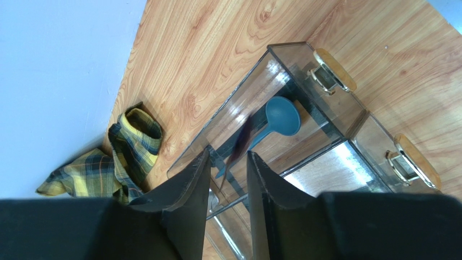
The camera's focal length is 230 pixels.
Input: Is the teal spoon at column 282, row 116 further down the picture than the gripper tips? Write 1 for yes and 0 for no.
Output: 0
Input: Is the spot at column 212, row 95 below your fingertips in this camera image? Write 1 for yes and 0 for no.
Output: 0
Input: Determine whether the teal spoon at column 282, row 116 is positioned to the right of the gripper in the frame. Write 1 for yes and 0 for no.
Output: 1
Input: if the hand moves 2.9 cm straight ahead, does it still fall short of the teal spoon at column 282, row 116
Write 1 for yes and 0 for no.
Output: 1
